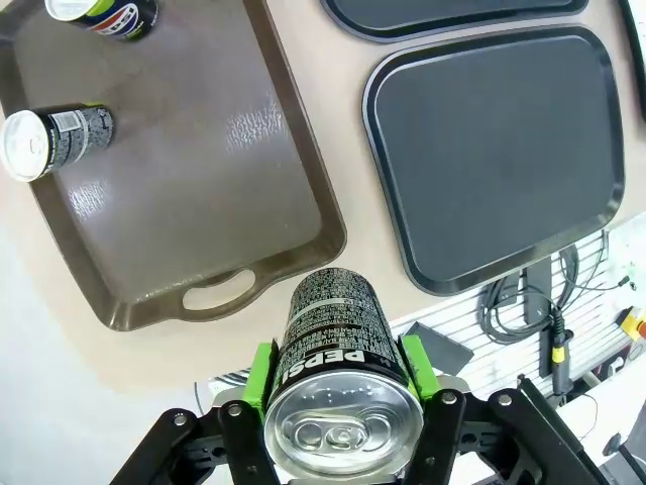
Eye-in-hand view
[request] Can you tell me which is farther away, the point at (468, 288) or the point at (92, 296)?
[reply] The point at (468, 288).
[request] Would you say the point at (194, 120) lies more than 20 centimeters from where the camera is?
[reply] Yes.
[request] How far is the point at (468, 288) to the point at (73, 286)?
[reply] 46.6 centimeters.
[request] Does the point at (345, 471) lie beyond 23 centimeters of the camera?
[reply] No.
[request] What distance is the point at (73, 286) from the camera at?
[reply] 35.5 centimeters.
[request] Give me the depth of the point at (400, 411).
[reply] 10.3 centimeters.
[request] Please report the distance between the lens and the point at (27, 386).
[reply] 43.4 centimeters.
